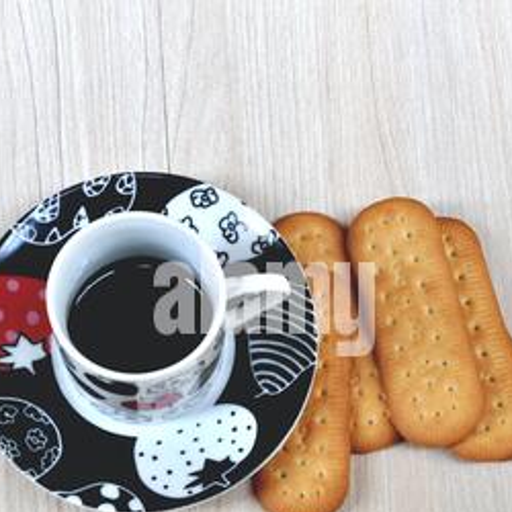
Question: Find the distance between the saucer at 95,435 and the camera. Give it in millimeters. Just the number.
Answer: 634

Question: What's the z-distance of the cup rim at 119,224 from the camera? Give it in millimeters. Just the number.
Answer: 606

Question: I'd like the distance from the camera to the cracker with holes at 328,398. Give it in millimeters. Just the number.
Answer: 660

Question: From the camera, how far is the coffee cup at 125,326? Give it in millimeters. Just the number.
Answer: 618

